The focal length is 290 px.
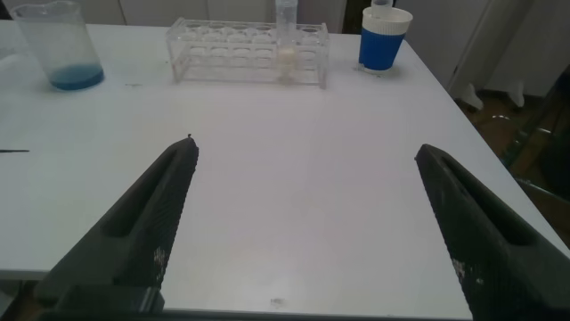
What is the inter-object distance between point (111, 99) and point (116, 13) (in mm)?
1156

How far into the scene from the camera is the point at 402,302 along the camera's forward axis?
217mm

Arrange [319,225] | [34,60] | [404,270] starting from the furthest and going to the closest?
[34,60], [319,225], [404,270]

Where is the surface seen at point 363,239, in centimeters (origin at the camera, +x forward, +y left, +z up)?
(25.7, -7.2, -6.7)

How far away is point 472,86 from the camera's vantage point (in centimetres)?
164.9

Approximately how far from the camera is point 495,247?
0.244 ft

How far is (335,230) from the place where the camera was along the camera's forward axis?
0.864 feet

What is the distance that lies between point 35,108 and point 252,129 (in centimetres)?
30.8

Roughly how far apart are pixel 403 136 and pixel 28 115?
0.50 meters

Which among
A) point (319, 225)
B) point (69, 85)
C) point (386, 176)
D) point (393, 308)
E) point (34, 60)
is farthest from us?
point (34, 60)

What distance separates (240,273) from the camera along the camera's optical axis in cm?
23.1

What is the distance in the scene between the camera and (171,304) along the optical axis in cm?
21.3

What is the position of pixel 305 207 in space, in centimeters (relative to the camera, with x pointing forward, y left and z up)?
(28.2, -2.2, -4.2)

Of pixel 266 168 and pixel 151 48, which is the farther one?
pixel 151 48

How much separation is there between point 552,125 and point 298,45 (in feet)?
5.51

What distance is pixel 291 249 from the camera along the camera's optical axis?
0.815ft

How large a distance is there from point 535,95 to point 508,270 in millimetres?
2256

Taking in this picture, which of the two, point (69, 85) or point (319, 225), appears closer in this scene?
point (319, 225)

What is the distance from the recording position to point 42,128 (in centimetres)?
36.5

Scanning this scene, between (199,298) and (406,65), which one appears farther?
(406,65)

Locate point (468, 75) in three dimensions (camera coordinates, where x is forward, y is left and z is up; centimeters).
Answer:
(155.4, -100.4, 47.9)

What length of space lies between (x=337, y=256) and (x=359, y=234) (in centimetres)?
3.2

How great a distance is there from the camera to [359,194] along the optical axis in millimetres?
295
